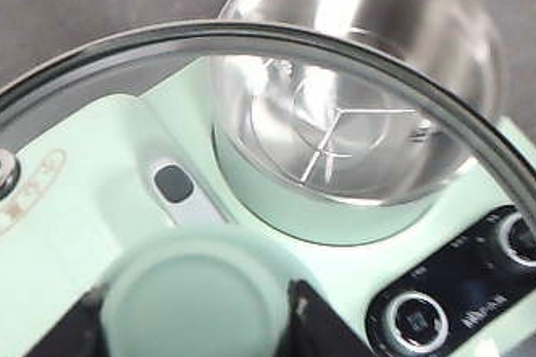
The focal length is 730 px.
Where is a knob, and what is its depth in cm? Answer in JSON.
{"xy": [415, 319], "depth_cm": 40.0}
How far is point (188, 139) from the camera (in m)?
0.456
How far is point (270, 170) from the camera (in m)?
0.367
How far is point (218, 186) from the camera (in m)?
0.443
